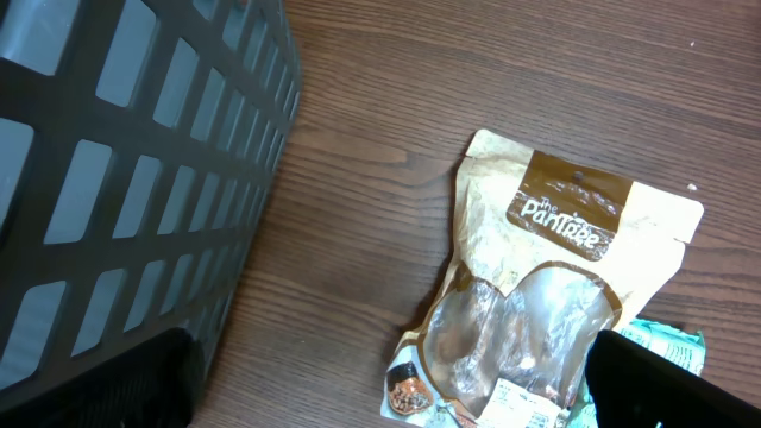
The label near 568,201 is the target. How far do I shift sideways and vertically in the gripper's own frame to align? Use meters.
0.128 meters right / 0.035 meters down

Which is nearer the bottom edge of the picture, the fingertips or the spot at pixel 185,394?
the spot at pixel 185,394

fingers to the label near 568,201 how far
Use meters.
about 0.215 meters

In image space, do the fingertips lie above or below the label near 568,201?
below

